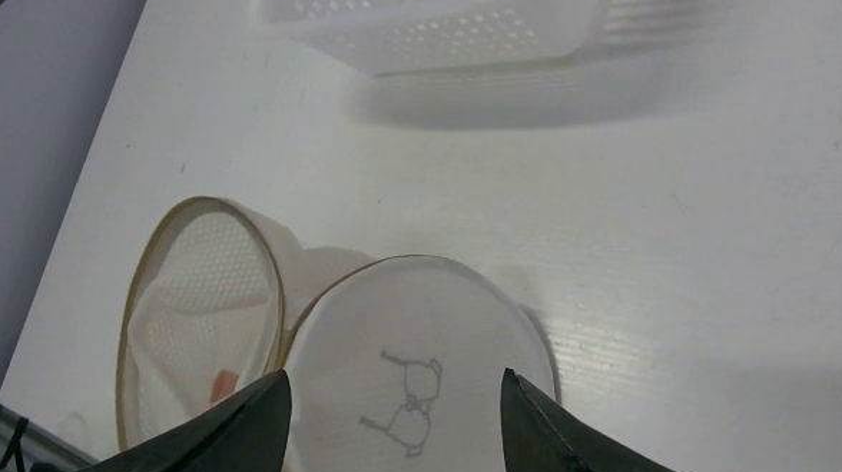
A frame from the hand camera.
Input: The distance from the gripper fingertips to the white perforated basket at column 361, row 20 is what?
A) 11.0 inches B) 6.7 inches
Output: A
